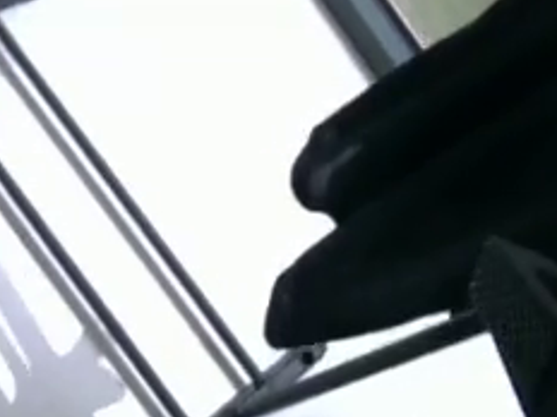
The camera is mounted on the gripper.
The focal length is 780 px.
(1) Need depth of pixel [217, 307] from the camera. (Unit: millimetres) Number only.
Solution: 1176
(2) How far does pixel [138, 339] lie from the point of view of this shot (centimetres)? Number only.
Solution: 110.0
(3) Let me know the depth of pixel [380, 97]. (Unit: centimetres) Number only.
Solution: 91.8
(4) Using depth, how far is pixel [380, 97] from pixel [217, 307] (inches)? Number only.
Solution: 16.7
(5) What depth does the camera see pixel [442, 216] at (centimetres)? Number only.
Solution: 86.0
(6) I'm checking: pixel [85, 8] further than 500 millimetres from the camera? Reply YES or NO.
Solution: YES
